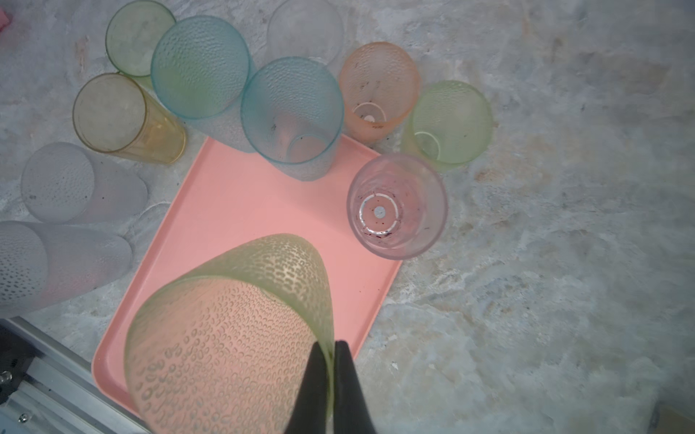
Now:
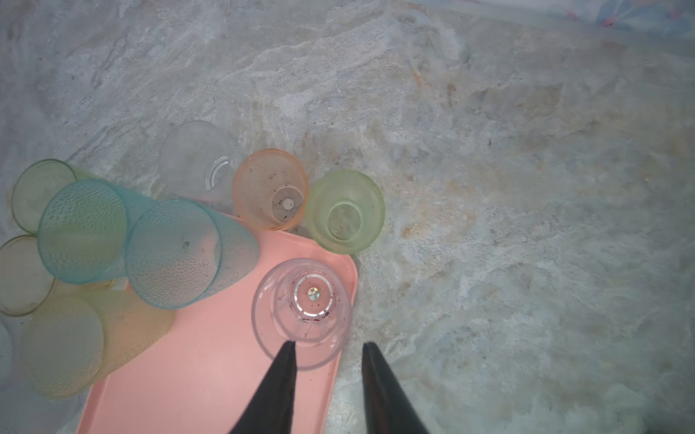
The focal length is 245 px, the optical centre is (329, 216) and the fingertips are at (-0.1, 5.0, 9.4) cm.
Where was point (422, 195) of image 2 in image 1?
[503, 144]
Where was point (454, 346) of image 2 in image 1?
[502, 291]
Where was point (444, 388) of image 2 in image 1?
[484, 326]
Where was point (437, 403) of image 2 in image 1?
[474, 338]
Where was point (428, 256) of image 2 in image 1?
[496, 203]
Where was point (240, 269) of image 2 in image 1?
[328, 163]
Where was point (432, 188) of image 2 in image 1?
[515, 139]
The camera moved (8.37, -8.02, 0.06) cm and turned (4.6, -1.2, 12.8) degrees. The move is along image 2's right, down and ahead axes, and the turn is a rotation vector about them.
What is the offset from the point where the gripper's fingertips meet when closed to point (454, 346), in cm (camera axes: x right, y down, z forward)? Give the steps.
Same point in image 1: (502, 291)
Lens distortion: small
Without the rotation = (502, 291) rotated by (-4.6, 1.2, -12.8) degrees = (529, 271)
Parallax in x = 529 - 454 = 75 px
Pixels from centre = 529 - 329 = 200 px
Depth = (focal length × move right - pixels from centre × move ahead) / parallax = (245 × 8.37 - 200 × 0.06) / 75 = (2050.65 - 12) / 75 = 2038.65 / 75 = 27.2 cm
Right of the camera ≈ 14.0 cm
Down from the camera ≈ 13.6 cm
From the fingertips = (right, down, depth) - fingertips = (14.0, 13.6, 27.2) - (-0.1, 5.0, 9.4) = (14.1, 8.6, 17.8) cm
Between the fingers? no
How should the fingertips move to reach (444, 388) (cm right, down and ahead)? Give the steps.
Same point in image 1: (484, 326)
Lens distortion: small
Without the rotation = (484, 326) rotated by (-4.6, 1.2, -12.8) degrees = (521, 312)
Parallax in x = 521 - 444 = 77 px
Pixels from centre = 521 - 329 = 192 px
Depth = (focal length × move right - pixels from centre × move ahead) / parallax = (245 × 8.37 - 192 × 0.06) / 77 = (2050.65 - 11.52) / 77 = 2039.13 / 77 = 26.5 cm
Right of the camera ≈ 12.6 cm
Down from the camera ≈ 17.5 cm
From the fingertips = (right, down, depth) - fingertips = (12.6, 17.5, 26.5) - (-0.1, 5.0, 9.4) = (12.7, 12.5, 17.1) cm
Between the fingers? no
